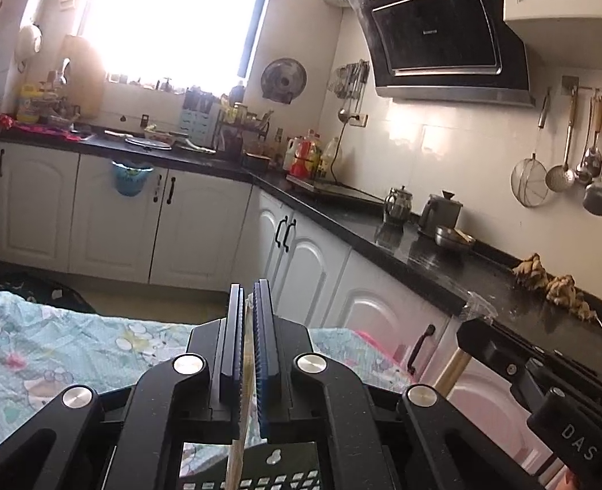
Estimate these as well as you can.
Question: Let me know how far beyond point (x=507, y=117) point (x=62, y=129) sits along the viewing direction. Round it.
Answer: Close to 0.2m.

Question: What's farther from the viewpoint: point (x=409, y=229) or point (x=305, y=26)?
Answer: Point (x=305, y=26) is farther.

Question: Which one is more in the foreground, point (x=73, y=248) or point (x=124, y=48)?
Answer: It's point (x=73, y=248).

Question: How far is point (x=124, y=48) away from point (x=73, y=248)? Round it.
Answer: I'd say 1.2m.

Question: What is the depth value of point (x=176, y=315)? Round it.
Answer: Close to 1.5m.

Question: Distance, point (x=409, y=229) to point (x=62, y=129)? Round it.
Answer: My estimate is 1.5m.

